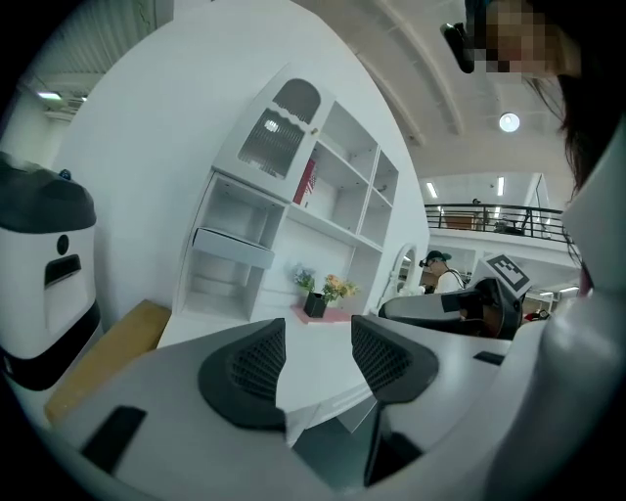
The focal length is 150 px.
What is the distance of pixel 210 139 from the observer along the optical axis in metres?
0.512

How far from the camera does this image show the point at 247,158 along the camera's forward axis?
1.476 ft

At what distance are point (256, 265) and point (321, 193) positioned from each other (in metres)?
0.670

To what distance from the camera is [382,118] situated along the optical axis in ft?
4.035

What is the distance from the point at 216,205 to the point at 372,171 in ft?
2.950

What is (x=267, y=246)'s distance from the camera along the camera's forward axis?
0.599 meters

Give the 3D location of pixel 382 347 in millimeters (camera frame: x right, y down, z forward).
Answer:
(35, 50, 63)

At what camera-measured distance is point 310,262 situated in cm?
96.7

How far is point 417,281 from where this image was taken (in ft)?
7.019

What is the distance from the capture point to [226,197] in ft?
2.103

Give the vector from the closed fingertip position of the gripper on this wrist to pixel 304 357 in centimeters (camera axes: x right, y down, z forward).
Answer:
(-4.4, 35.7, 36.8)

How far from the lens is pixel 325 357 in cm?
51.1

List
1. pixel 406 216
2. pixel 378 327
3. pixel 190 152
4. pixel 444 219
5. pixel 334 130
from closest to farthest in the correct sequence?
pixel 378 327, pixel 190 152, pixel 334 130, pixel 406 216, pixel 444 219

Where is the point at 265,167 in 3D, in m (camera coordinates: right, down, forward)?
(-0.179, -0.296, 0.490)

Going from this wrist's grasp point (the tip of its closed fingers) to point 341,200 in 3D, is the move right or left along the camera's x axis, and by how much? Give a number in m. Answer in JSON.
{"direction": "right", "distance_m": 0.179}

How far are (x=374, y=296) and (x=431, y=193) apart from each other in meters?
5.561

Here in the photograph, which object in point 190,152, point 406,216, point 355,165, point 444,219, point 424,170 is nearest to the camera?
point 190,152

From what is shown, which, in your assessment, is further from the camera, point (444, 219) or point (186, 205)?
point (444, 219)

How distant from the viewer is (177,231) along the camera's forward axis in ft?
1.662

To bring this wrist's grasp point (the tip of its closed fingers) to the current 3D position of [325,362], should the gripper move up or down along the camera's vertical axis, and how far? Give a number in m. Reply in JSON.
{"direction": "down", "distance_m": 0.385}

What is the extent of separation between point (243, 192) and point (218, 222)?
24.2 centimetres

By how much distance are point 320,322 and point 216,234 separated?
682 millimetres

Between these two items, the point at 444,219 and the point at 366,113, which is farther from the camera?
the point at 444,219

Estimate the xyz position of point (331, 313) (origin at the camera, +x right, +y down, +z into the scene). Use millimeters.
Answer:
(115, 449, 959)

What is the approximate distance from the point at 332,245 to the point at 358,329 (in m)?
0.974

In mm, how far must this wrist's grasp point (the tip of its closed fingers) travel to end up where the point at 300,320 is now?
746
